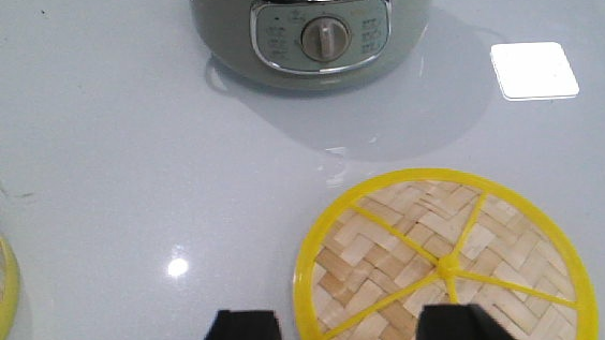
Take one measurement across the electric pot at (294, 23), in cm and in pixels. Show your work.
Actual size: about 22.0 cm
Edge pixels: (195, 24), (425, 24)
Size in pixels = 425 - 195 = 230 px
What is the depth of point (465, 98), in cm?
53.5
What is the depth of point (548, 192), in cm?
46.9
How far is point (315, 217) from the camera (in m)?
0.451
